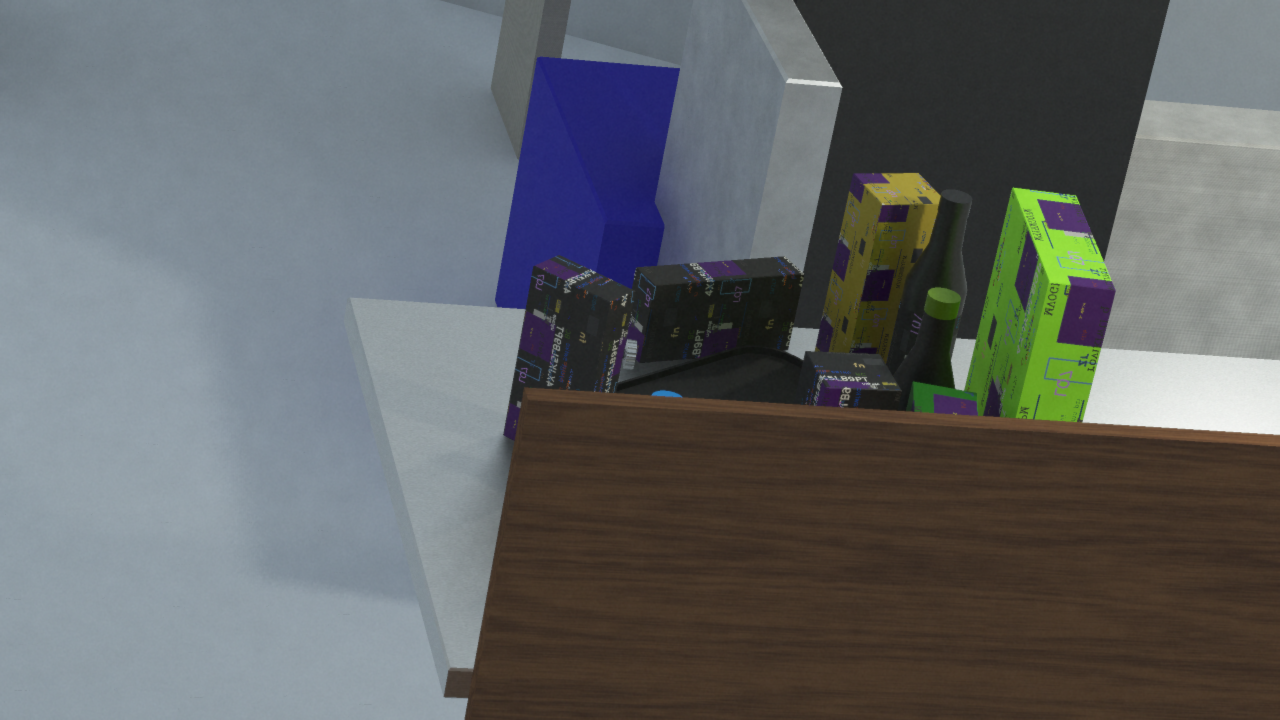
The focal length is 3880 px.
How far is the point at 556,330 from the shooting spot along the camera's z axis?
3.503m

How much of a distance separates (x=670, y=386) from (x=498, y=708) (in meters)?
0.719

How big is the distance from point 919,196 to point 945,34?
1.344 m

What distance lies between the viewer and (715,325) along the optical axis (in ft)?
12.391

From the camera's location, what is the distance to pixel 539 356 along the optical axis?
3.524 metres

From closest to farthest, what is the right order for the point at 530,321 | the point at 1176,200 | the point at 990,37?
the point at 530,321 → the point at 990,37 → the point at 1176,200

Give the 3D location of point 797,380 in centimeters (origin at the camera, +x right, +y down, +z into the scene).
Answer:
(15.3, 2.0, 377.5)

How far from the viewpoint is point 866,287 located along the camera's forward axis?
3.734 m

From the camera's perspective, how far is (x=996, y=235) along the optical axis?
17.044 ft

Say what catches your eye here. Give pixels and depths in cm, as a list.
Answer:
- box (875, 260): 372.2 cm

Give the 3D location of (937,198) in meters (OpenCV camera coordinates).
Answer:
(0.286, -0.155, 3.728)

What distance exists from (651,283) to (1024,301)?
428 mm

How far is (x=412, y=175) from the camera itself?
610.8 centimetres

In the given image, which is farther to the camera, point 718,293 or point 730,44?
point 730,44

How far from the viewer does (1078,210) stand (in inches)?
138.73

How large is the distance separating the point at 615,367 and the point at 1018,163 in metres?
1.737

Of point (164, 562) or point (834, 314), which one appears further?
point (164, 562)

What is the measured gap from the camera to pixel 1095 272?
340.8 cm
